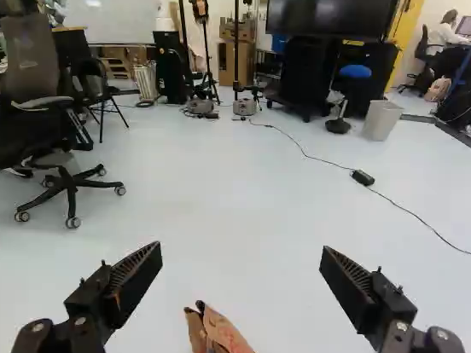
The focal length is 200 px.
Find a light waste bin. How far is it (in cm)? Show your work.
Position in the image: (383, 113)
Endpoints: (367, 114), (393, 127)
Span in pixels = √((393 − 367)² + (127 − 114)²) = 29 px
Actual span ≈ 32.6 cm
Depth = focal length × actual span / span in pixels = 200 × 32.6 / 29 = 224.8 cm
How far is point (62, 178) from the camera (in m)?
1.380
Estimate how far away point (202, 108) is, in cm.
298.7
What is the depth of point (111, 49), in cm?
443.7
